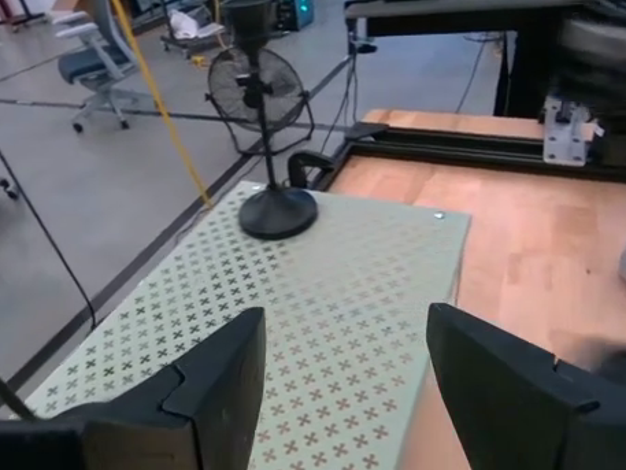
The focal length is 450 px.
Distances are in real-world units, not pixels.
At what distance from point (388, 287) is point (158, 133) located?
301.5 centimetres

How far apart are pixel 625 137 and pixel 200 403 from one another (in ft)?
2.23

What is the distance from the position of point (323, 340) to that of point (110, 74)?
3243 millimetres

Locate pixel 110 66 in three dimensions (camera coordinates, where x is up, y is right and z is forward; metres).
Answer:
(1.123, -1.354, 2.927)

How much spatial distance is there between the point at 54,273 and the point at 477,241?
196.3 centimetres

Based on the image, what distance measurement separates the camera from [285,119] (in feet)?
8.51

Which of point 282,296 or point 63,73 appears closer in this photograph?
point 282,296

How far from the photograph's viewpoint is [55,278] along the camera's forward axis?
1916 millimetres

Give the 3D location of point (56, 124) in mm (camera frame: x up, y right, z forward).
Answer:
(852, -1973, 3356)

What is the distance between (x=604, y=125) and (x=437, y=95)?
2.54 meters

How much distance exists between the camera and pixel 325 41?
4.13m

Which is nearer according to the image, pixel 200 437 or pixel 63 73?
pixel 200 437

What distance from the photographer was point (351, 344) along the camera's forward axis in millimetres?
269

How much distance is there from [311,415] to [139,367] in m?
0.12

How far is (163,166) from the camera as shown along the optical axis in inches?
104.05

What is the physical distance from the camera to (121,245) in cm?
206.1

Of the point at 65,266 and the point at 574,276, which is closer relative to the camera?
the point at 574,276

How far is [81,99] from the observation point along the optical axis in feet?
12.05

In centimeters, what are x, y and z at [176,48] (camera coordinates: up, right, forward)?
(188.8, -139.3, 448.0)

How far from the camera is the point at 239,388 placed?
0.08 meters

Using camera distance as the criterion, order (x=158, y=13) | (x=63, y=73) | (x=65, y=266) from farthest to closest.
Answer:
(x=158, y=13), (x=63, y=73), (x=65, y=266)

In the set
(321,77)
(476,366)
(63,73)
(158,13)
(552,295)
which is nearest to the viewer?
(476,366)

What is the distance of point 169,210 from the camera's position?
225.5 cm
